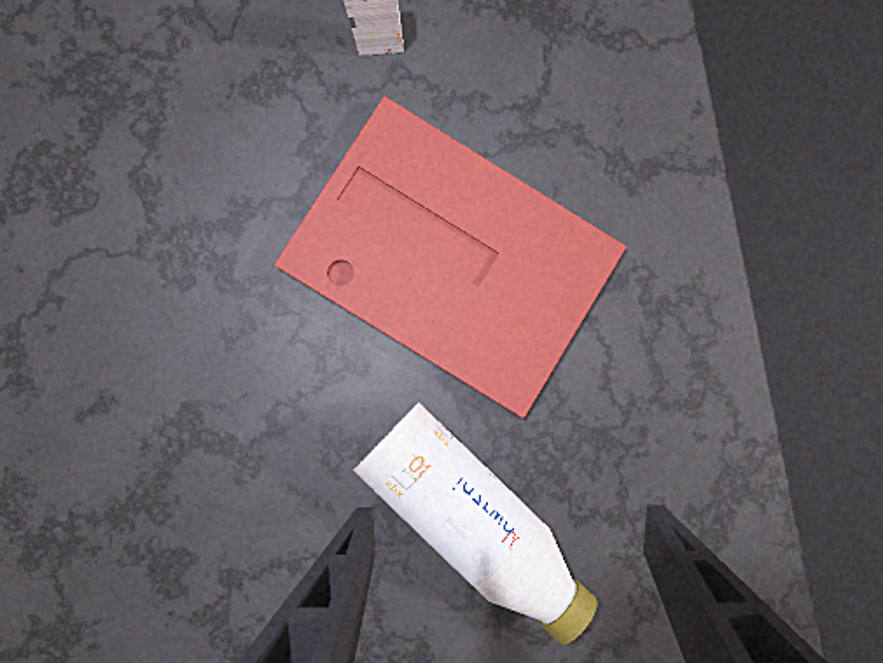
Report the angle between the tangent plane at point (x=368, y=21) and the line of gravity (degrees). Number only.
0
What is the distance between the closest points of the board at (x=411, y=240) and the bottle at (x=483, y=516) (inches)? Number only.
1
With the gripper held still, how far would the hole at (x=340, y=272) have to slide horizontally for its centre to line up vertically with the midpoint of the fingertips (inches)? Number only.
4
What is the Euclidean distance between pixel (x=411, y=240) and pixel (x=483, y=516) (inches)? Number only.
6
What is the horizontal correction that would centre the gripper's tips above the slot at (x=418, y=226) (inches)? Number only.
5
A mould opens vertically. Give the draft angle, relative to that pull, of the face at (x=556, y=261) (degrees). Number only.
90
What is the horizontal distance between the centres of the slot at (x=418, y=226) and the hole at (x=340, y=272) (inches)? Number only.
2
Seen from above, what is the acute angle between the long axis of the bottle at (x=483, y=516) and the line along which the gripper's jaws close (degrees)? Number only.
44
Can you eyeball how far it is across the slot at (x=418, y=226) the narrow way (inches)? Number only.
1
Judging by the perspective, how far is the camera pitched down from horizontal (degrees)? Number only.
87
